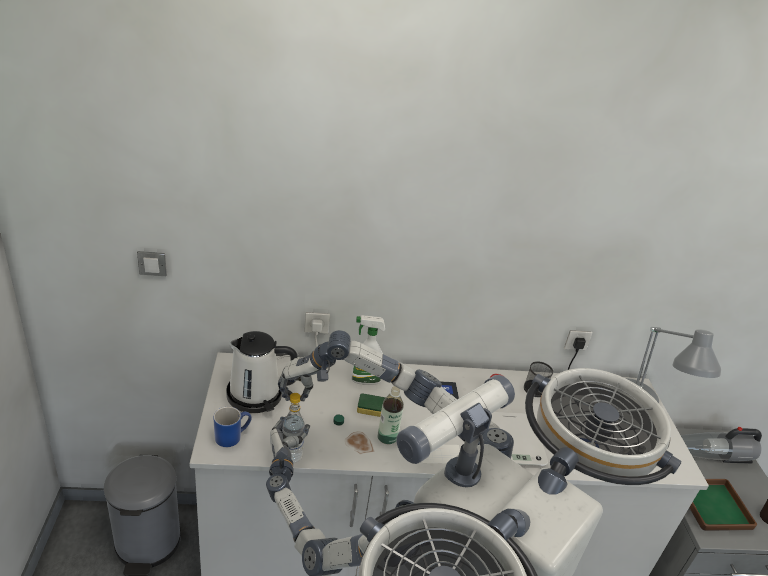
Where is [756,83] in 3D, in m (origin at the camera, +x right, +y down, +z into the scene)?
(1.060, -0.582, 1.861)

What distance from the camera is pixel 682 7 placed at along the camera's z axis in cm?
173.5

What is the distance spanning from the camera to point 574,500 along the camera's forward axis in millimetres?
1323

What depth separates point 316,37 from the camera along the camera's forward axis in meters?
1.73

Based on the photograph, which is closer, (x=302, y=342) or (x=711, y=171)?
(x=711, y=171)

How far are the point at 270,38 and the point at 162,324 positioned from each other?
1.04 meters

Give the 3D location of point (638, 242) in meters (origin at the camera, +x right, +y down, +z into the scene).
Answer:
(0.834, -0.149, 2.143)

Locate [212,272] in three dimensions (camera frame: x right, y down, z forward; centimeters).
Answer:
(-55.9, -5.1, 213.1)

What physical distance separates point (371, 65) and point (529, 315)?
102.5cm

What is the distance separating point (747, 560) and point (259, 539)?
1641 mm

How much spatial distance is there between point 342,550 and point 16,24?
1.54 m

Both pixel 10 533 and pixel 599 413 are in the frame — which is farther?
pixel 10 533

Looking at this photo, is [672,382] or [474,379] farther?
[672,382]

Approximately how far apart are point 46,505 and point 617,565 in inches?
84.76

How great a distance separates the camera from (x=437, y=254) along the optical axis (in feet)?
7.00

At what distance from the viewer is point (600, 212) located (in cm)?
207.3

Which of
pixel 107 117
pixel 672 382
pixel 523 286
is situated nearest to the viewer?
pixel 107 117

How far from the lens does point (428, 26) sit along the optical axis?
5.682 ft

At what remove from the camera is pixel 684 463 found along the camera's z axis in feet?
6.97

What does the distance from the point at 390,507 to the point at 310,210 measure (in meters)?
0.96

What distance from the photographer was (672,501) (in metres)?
2.11

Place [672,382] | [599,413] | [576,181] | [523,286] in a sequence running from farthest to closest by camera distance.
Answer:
[672,382]
[523,286]
[576,181]
[599,413]

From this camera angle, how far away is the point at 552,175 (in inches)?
78.46
